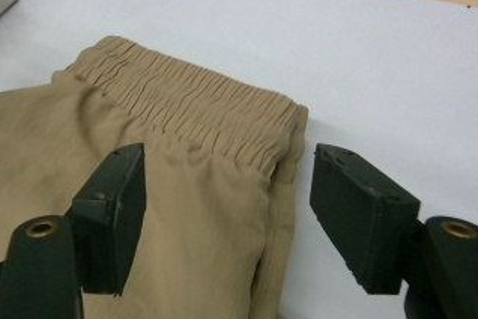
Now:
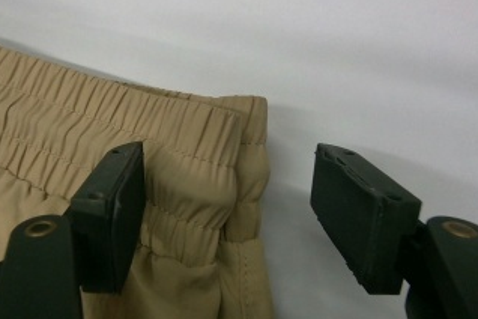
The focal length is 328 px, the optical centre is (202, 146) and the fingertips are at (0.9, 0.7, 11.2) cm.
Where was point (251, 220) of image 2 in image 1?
[291, 173]
